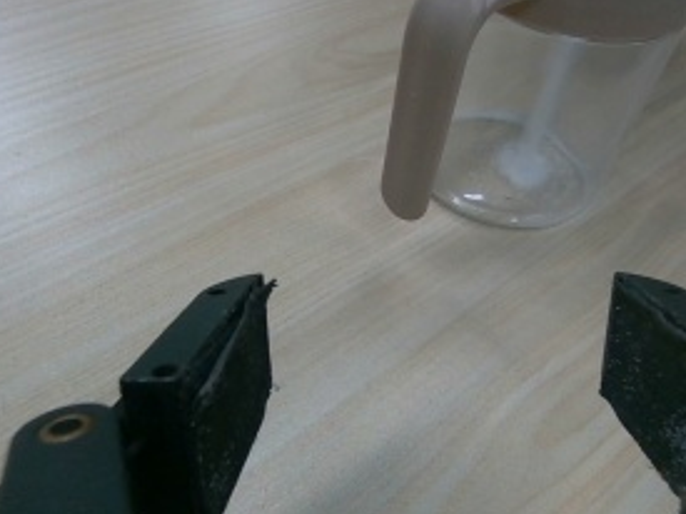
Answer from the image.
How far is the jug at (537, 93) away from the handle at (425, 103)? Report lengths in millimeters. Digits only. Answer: 38
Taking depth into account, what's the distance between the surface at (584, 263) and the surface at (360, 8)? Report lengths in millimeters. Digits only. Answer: 200
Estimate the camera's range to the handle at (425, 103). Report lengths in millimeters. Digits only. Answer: 141
